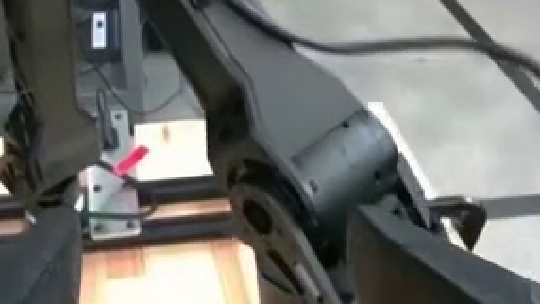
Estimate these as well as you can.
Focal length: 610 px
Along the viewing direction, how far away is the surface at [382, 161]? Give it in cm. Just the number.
28.1
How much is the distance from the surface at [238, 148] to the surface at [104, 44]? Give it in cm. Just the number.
170.7
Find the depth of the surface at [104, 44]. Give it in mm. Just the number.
1865
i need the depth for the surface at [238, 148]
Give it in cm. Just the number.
26.9
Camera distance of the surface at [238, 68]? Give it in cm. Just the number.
26.9
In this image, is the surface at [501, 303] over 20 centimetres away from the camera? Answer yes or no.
no
